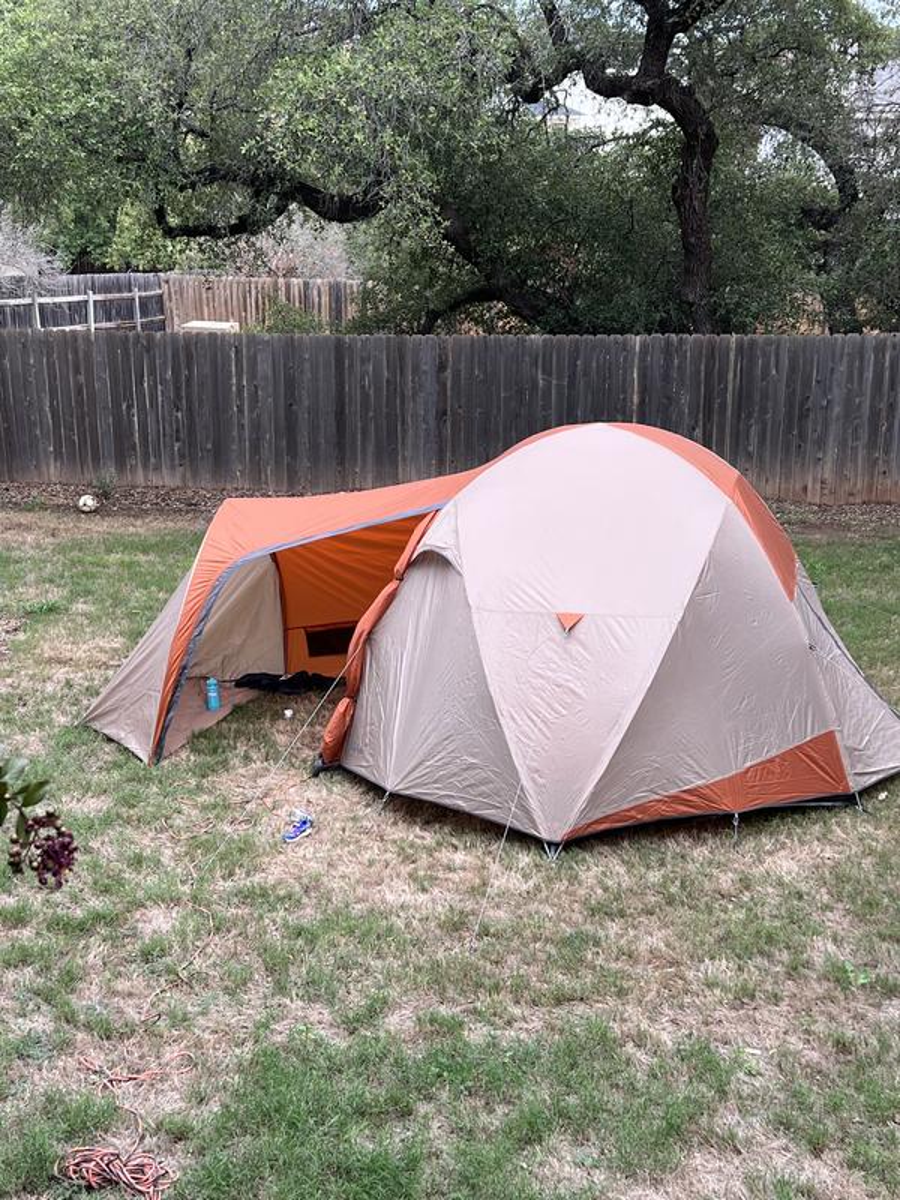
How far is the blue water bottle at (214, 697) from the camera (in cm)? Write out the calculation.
Edge pixels: (213, 677), (213, 712)
Actual span ≈ 20.4 cm
Apparent span = 712 - 677 = 35 px
Focal length ≈ 1170 px
Distance from the camera = focal length × actual span / apparent span = 1170 × 20.4 / 35 = 681.9 cm
